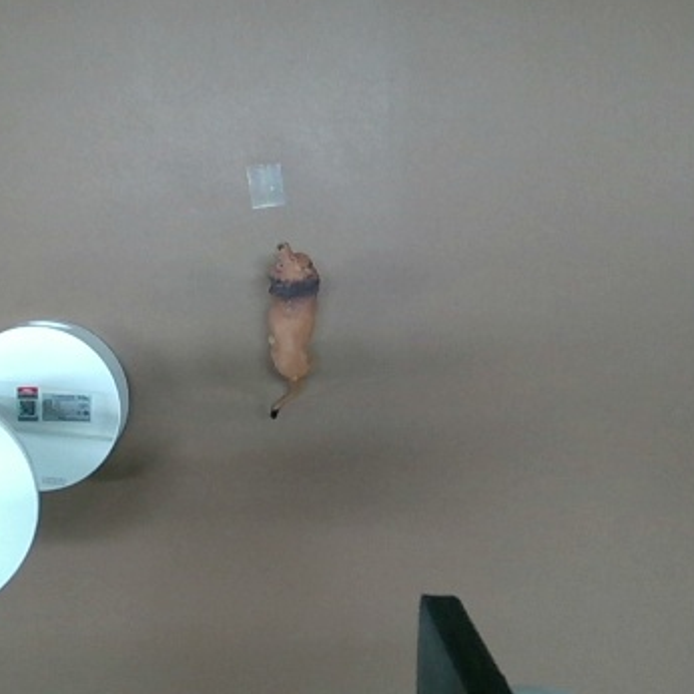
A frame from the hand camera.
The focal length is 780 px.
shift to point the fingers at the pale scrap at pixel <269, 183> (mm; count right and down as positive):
(30, -124)
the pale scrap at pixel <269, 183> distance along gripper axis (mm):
401
